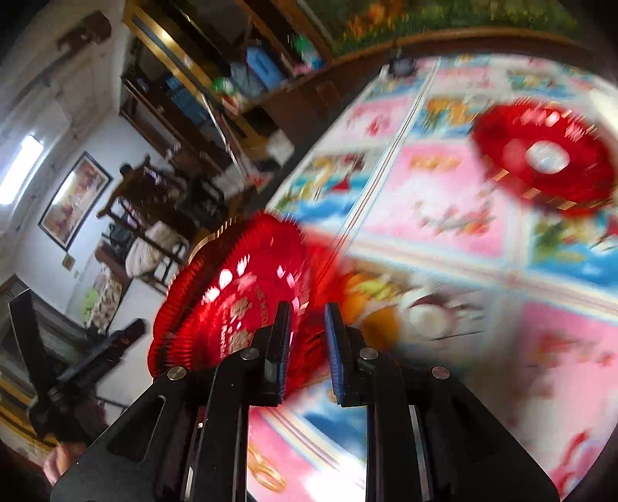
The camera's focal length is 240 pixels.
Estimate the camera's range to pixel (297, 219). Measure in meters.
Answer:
About 0.259 m.
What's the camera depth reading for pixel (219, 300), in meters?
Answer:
About 0.225 m.
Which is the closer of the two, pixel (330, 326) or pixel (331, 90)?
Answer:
Pixel (330, 326).
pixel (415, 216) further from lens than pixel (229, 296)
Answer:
No.
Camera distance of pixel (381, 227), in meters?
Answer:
About 0.188 m.
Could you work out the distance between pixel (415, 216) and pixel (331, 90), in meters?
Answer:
About 1.363 m.
